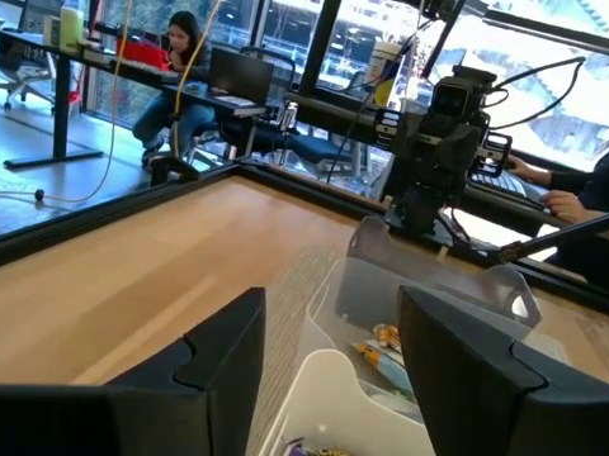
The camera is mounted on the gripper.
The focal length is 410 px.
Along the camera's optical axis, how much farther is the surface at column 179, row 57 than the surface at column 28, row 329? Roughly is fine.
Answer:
171 cm
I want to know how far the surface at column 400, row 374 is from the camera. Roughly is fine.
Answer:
35 cm
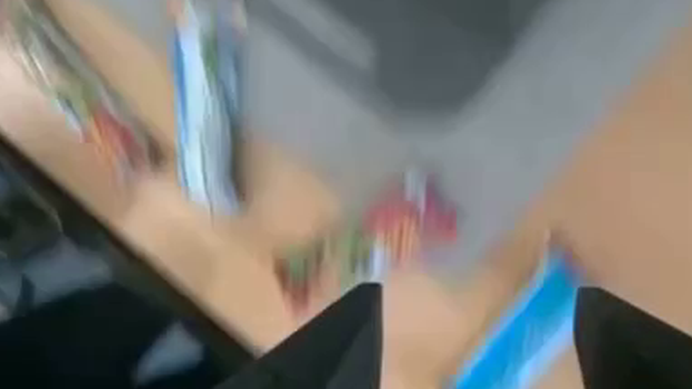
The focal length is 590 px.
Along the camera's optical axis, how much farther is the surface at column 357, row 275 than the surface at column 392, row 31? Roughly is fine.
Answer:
6 cm
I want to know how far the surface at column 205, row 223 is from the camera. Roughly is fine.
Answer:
37 cm
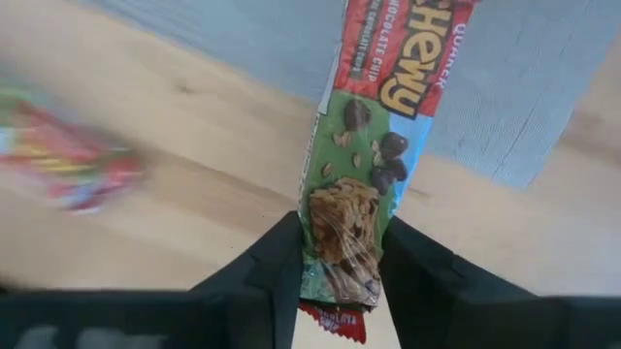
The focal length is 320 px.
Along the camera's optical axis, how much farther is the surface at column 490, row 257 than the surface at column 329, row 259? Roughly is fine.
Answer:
7 cm
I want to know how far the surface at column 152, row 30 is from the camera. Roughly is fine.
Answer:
13 cm
